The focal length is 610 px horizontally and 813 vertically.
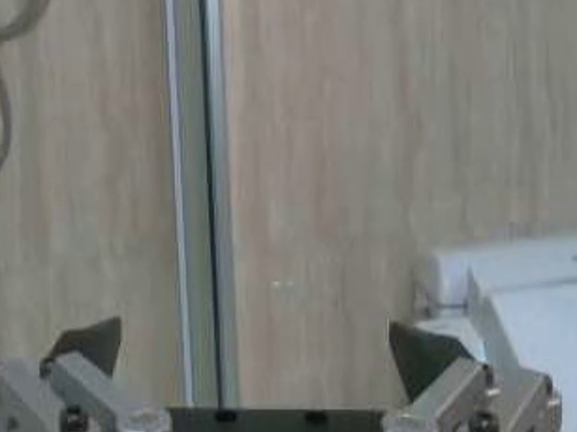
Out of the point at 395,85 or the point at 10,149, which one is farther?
the point at 395,85

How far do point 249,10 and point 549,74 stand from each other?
0.63 m

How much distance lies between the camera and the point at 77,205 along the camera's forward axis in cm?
118.8

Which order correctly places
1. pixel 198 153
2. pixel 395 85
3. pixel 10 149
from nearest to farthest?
pixel 198 153 → pixel 10 149 → pixel 395 85

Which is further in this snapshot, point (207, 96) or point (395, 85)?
point (395, 85)

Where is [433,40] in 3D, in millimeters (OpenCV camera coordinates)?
(294, -272, 1262)

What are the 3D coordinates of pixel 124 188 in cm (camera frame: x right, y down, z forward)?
(-32.6, -4.2, 119.8)

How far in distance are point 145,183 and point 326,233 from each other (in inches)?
14.74

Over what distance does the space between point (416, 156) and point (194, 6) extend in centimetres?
63.5

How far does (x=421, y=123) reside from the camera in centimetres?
127.8

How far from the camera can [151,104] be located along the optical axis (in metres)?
1.18

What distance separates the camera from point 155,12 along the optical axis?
1167 mm

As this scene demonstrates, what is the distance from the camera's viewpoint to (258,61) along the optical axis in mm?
1214

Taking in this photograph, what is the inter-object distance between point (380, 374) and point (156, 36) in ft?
2.27

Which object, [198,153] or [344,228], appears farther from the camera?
[344,228]

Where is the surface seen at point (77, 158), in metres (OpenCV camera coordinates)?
(-0.417, -0.086, 1.178)

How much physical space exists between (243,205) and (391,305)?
1.130 feet

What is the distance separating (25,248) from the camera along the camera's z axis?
1.18m

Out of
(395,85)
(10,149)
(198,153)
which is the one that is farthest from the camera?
(395,85)

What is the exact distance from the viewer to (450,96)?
1281mm

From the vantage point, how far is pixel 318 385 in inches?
51.34

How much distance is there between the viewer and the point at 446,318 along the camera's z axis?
1092mm

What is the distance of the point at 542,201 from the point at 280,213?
548mm
